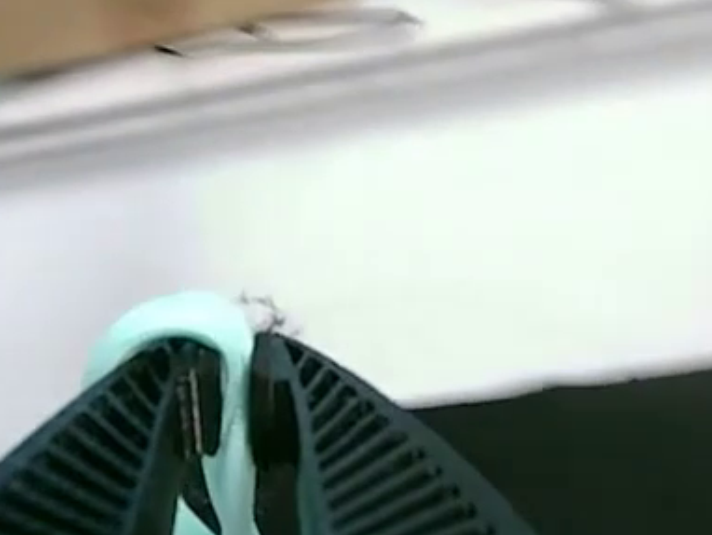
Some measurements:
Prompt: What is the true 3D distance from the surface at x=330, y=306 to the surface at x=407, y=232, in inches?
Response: 2.6 in

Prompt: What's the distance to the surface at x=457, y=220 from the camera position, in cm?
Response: 46.2 cm

